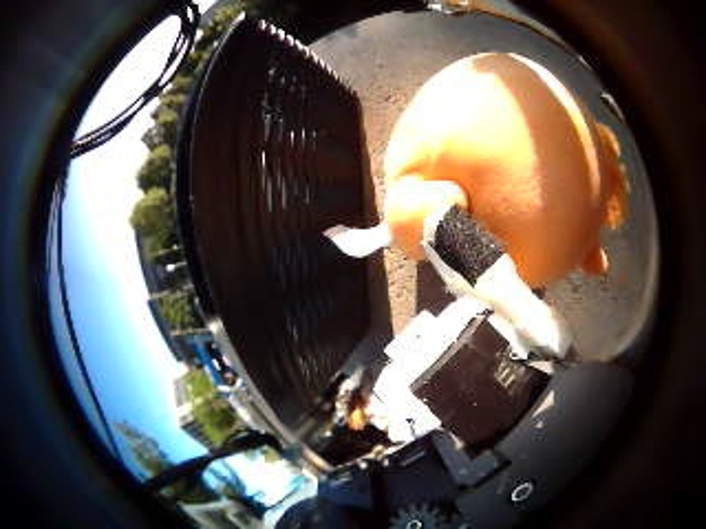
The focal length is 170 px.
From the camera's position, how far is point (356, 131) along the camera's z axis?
136mm

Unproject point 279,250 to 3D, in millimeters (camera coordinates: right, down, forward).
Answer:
(-39, -5, 85)

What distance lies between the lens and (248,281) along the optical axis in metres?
0.070

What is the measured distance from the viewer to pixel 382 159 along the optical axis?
0.141m

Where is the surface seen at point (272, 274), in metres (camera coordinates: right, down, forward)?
(-0.041, 0.007, 0.082)

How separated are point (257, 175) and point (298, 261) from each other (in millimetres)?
52

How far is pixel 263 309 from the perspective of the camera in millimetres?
78

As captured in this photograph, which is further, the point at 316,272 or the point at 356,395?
the point at 356,395

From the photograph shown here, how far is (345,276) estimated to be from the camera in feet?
0.473

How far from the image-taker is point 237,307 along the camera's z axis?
0.214 ft

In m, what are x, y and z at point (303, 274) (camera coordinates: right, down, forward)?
(-0.030, 0.009, 0.102)

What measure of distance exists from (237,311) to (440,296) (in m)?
0.158

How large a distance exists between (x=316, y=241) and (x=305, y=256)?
0.045ft

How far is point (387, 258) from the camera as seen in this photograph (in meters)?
0.167

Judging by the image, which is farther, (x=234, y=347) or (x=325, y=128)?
(x=325, y=128)

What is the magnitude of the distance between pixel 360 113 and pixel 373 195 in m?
0.088

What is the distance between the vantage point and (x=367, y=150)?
14.4cm

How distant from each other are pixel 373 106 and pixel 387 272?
17.0 cm

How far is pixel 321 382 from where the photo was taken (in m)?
0.126

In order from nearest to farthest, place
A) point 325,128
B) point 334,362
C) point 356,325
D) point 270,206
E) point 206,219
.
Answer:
point 206,219, point 270,206, point 325,128, point 334,362, point 356,325

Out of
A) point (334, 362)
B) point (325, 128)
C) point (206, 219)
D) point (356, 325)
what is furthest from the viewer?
point (356, 325)

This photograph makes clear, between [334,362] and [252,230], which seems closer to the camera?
[252,230]

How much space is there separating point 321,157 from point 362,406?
23.0cm
